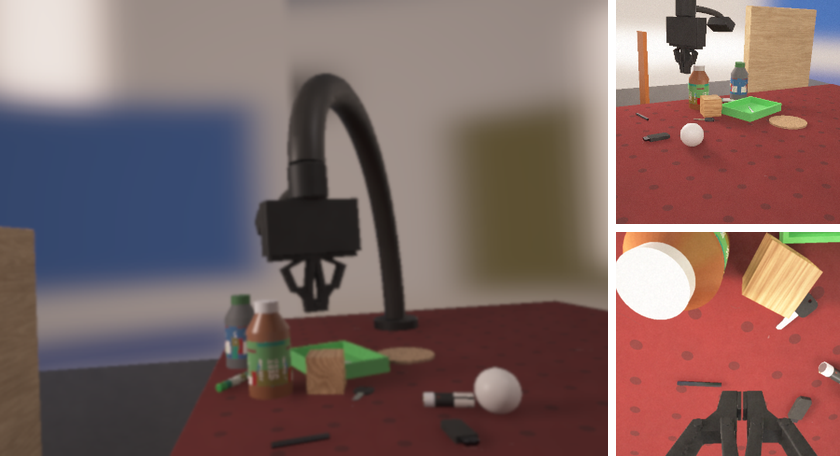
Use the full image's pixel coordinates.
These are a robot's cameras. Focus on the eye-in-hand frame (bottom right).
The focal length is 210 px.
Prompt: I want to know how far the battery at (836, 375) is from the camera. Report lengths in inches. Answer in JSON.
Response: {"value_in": 9.4}

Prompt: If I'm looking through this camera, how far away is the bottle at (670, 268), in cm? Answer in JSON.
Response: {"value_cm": 8.8}

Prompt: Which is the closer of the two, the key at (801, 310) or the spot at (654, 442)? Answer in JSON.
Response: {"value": "key at (801, 310)"}

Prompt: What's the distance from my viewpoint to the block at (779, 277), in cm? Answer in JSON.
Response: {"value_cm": 15.3}

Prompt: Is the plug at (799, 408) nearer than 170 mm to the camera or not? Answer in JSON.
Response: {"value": false}

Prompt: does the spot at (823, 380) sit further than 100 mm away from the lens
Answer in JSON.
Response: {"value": true}

